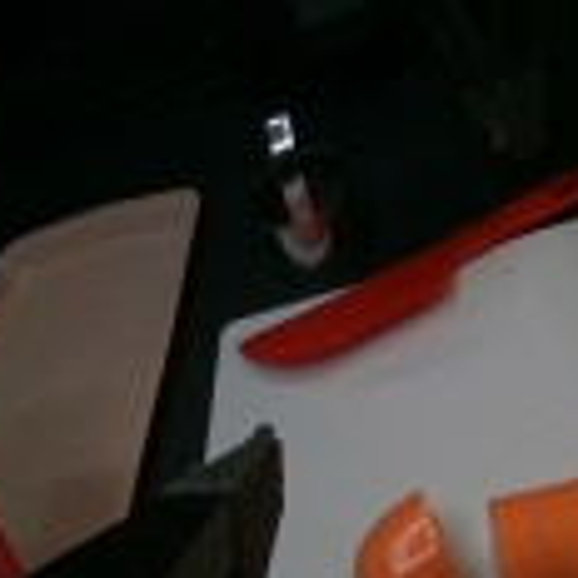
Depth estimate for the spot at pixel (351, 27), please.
Roughly 22.7 inches.
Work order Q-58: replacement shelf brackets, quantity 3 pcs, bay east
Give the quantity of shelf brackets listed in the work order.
3 pcs
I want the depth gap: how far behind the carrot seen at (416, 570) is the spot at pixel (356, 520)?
Around 2.8 inches deeper.
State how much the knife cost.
Can't tell from the photo
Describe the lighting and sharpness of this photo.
Dim and blurry
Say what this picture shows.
A red knife and cut orange pieces lie on a white board, with a beige board or tray to the left and a dark background behind.
